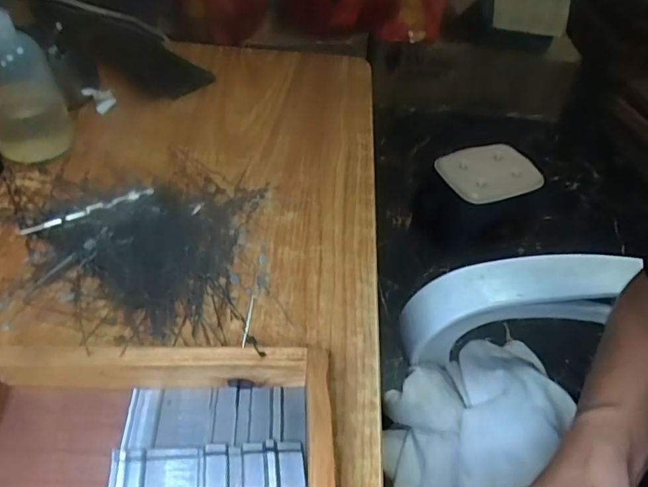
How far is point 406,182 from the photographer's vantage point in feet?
5.92

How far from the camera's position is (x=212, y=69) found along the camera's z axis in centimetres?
57.5

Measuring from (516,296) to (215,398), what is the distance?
31.8 cm

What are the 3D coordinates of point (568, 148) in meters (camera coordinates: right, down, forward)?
(0.900, -0.350, 1.869)

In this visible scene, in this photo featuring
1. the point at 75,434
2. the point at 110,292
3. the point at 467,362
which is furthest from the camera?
the point at 467,362

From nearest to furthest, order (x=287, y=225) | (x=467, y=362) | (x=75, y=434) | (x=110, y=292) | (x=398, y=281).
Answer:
(x=75, y=434)
(x=110, y=292)
(x=287, y=225)
(x=467, y=362)
(x=398, y=281)

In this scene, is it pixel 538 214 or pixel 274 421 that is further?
pixel 538 214

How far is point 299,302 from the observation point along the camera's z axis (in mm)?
363

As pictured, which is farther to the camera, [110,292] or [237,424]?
[110,292]

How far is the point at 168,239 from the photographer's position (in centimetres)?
38.7

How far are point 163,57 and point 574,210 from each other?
147.2cm

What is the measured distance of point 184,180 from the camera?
442 mm

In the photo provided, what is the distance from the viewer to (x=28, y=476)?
10.57 inches

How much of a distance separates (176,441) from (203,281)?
0.381 ft

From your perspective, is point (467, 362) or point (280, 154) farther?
point (467, 362)

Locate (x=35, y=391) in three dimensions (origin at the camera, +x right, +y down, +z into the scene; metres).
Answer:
(-0.170, 0.087, 0.299)

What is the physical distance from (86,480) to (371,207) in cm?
28.6

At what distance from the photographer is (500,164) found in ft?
4.80

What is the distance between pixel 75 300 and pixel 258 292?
4.91 inches

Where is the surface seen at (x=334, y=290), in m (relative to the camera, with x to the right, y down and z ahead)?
(0.008, 0.034, 0.373)

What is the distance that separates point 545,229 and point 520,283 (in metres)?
1.19

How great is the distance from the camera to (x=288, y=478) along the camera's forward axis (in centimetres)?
26.6

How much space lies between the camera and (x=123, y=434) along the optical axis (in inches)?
11.21
